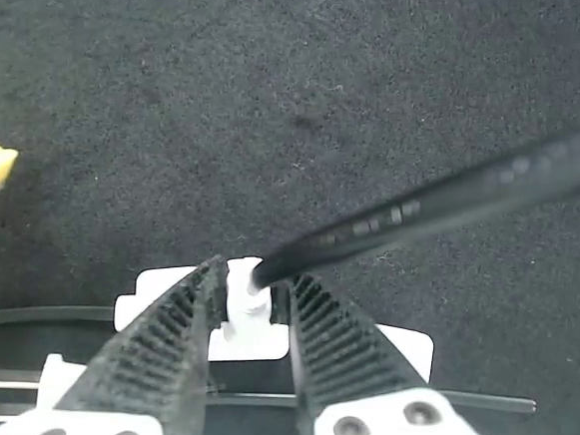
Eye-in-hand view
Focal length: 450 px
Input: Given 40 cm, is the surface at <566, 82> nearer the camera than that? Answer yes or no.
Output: yes
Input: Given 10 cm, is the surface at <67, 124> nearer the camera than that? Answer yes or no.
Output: no
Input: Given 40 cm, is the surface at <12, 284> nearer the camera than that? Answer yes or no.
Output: yes
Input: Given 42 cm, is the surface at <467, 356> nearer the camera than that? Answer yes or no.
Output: yes
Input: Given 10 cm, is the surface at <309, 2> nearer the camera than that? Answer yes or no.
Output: no
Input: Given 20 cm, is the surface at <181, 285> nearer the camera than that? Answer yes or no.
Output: yes
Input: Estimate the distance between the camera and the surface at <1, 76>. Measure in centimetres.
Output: 17 cm
